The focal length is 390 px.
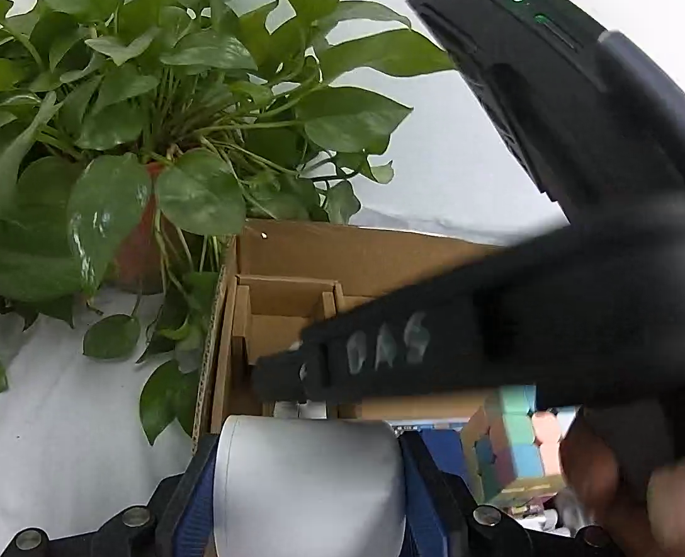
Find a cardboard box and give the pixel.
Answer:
[374,258]

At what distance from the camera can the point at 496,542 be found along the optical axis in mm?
63

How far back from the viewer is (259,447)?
0.099m

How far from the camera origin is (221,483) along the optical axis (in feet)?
0.296

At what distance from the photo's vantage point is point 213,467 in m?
0.092

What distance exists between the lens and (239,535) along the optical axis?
8.8 centimetres

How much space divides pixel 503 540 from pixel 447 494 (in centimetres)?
2.1

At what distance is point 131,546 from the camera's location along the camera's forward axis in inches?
2.15

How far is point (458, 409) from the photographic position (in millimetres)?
254

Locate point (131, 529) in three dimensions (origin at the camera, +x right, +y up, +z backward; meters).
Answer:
(-0.044, -0.052, -0.059)

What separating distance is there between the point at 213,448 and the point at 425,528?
0.204 ft

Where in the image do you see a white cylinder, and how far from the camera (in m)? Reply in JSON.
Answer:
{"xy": [308, 494], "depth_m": 0.093}

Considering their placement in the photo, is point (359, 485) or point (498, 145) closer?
point (359, 485)

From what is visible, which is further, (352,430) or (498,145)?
(498,145)

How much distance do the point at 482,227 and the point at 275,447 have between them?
518 mm

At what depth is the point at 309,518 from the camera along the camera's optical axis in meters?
0.091

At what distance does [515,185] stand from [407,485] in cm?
51.8

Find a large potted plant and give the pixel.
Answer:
[110, 141]

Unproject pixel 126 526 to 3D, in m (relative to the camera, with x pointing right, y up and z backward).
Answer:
(-0.046, -0.052, -0.060)
